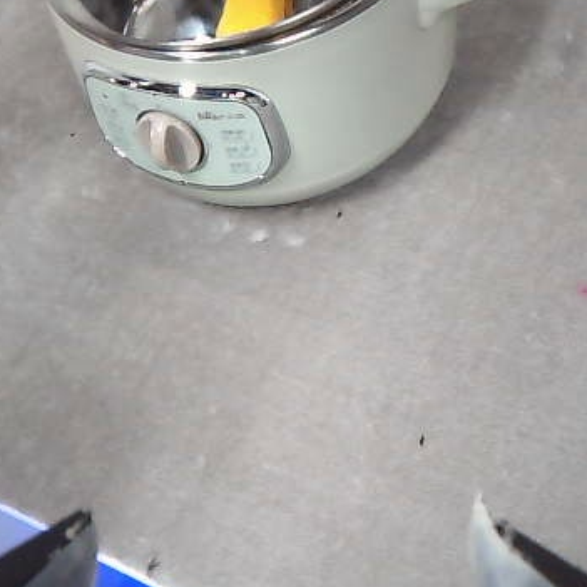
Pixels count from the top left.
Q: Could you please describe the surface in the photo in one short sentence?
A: It is a flat grey surface with a few small dark specks on it.
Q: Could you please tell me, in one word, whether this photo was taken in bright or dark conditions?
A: Bright
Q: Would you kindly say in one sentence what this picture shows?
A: A pale green electric cooking pot with a control dial on its front and something yellow inside stands on a grey surface, with the tips of a gripper visible at the bottom corners.
Q: Gripper-to-pot located at (316, 121) alignment offset, please. (in mm) Return JSON. Use signs: + is right and up.
A: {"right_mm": 11, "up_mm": 57}
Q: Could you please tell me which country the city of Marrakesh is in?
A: Morocco
Q: Work out how far the pot located at (316, 121) is from the camera's viewpoint. (in mm) Return JSON.
A: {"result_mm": 415}
